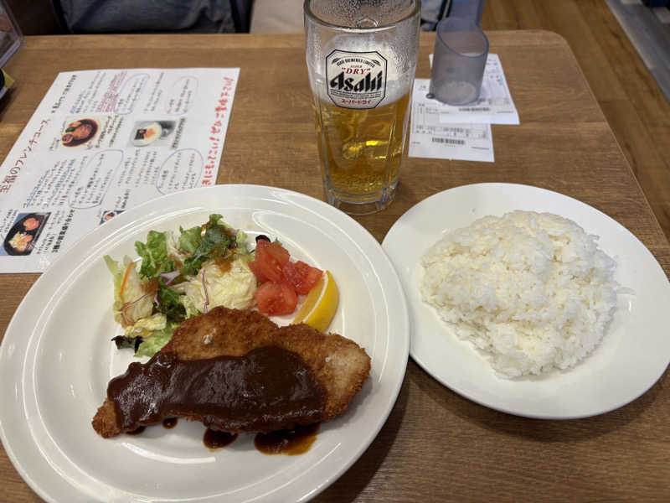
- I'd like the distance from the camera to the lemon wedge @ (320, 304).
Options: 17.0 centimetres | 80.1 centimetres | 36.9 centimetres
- 36.9 centimetres
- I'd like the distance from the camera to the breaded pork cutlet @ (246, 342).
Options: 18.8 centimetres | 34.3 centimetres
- 34.3 centimetres
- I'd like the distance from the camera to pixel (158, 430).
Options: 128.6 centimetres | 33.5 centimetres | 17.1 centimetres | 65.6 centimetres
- 33.5 centimetres
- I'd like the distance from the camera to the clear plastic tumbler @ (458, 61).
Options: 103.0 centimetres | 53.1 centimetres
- 53.1 centimetres
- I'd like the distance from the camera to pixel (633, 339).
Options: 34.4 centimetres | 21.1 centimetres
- 34.4 centimetres
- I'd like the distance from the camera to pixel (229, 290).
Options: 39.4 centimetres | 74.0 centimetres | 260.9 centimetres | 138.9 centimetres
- 39.4 centimetres
